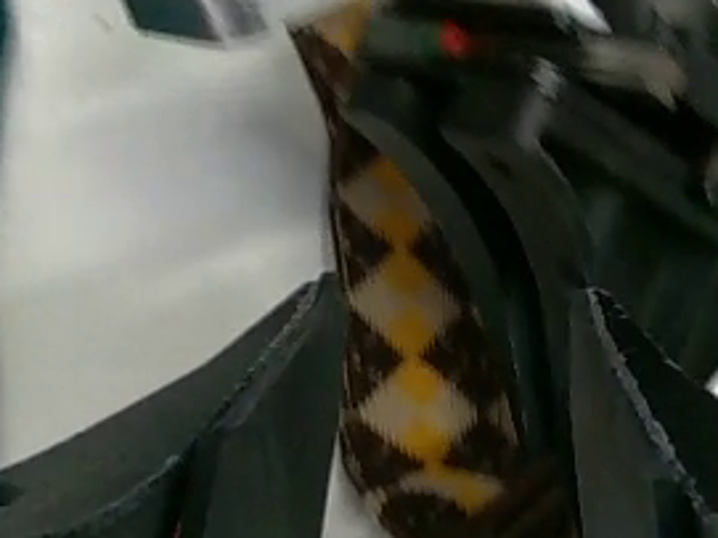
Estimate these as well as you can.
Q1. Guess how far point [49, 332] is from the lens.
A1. 24.1 cm

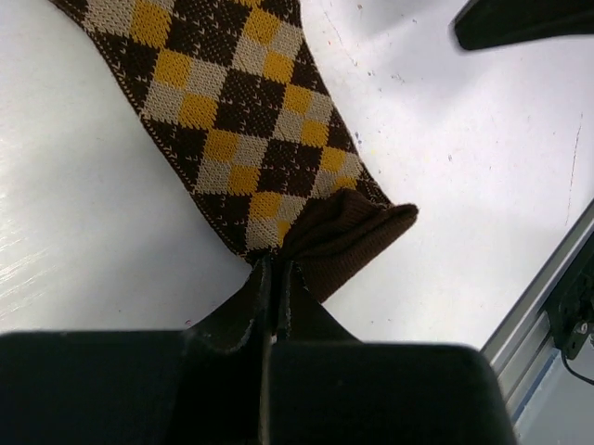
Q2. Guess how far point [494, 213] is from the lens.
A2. 25.4 cm

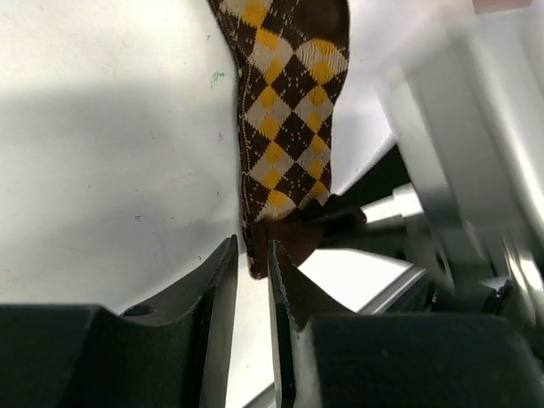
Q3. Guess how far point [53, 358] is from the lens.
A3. 3.0 cm

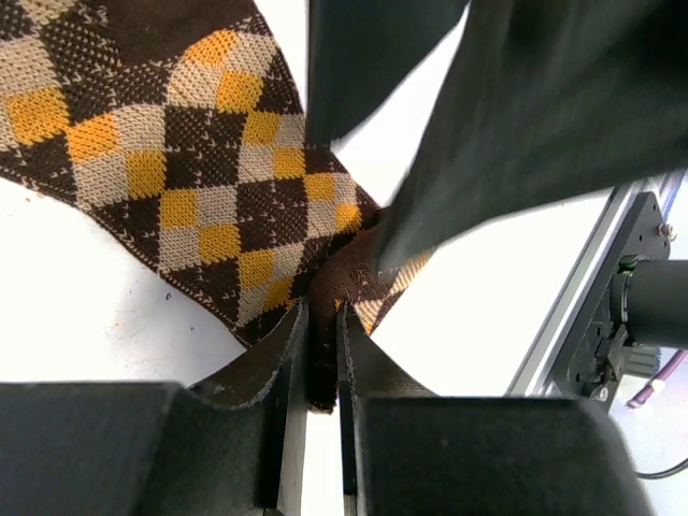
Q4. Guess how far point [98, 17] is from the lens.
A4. 11.3 cm

